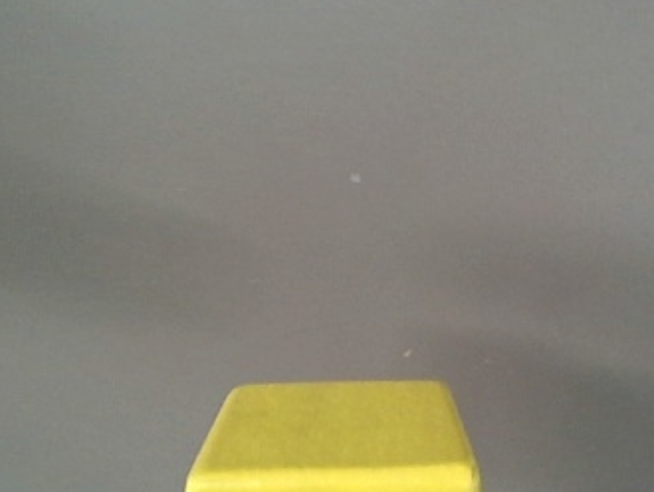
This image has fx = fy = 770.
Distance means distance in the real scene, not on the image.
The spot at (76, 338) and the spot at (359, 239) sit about 14.7 centimeters from each other.
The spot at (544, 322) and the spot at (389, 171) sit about 9.8 centimeters from each other.
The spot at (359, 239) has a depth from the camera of 34.5 centimeters.
